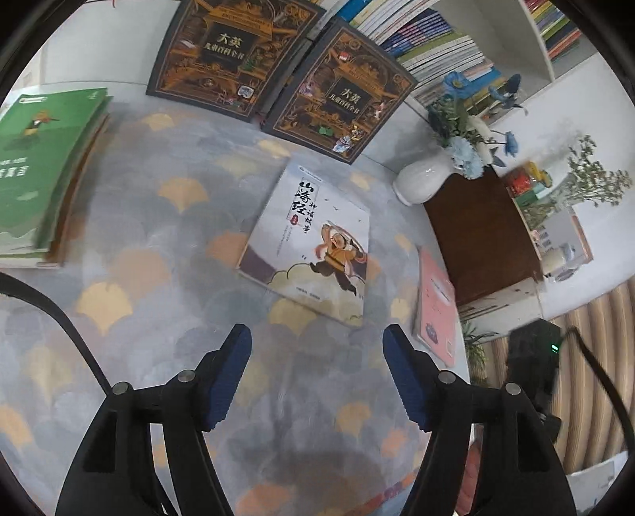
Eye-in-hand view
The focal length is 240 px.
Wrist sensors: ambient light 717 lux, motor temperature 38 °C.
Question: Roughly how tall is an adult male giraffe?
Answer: About 5 to 5.5 metres.

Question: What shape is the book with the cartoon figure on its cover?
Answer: It is rectangular.

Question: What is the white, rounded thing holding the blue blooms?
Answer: A vase.

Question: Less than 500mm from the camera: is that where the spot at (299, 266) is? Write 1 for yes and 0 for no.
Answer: 1

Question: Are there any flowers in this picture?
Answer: Yes, there are.

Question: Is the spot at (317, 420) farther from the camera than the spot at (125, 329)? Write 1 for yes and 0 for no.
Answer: 1

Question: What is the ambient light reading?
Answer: 717 lux.

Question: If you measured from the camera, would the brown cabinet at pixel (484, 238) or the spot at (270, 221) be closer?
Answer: The spot at (270, 221)

